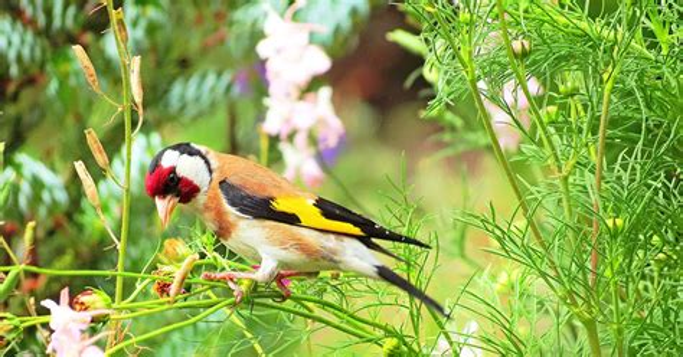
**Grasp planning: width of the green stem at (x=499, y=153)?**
0.3 centimetres

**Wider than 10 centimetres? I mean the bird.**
No

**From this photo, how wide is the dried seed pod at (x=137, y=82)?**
0.4 centimetres

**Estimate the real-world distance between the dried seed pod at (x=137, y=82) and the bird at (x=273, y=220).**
9.8 centimetres

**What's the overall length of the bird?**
12.6 centimetres

